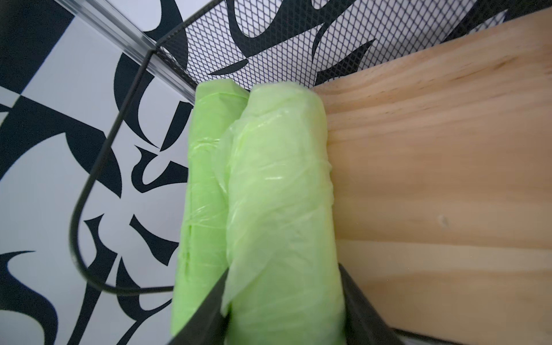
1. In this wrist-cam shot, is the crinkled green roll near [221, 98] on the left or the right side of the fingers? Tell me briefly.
Left, I think.
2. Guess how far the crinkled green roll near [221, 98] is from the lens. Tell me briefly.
144 mm, roughly.
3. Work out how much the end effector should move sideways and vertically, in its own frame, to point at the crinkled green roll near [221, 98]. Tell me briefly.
Go 45 mm left and 65 mm up.
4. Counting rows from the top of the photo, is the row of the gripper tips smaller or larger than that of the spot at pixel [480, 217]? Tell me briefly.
The row number is larger for the gripper tips.
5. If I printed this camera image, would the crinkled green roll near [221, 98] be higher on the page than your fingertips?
Yes.
